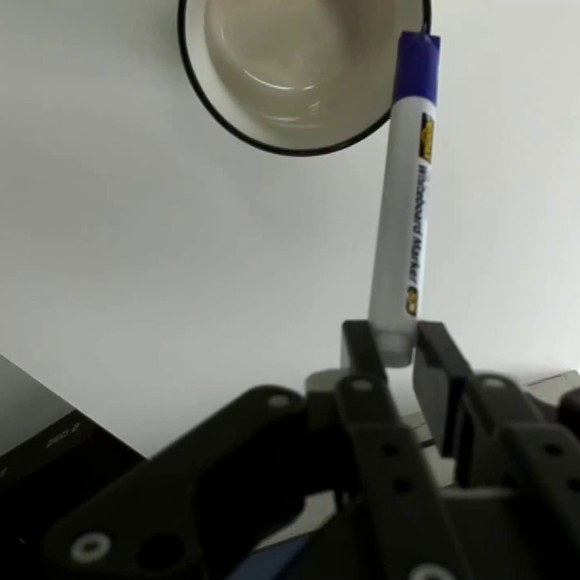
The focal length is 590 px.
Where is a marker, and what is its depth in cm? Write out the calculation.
Location: (404, 210)
Edges: (382, 197), (426, 201)
Apparent size = sqrt((426 - 382)^2 + (201 - 197)^2) = 44 px
True size: about 1.3 cm
Depth = focal length * true size / apparent size = 590 * 1.3 / 44 = 17.4 cm
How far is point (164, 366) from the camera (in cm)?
41.1
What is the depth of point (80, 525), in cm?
8.7
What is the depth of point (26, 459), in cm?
65.2
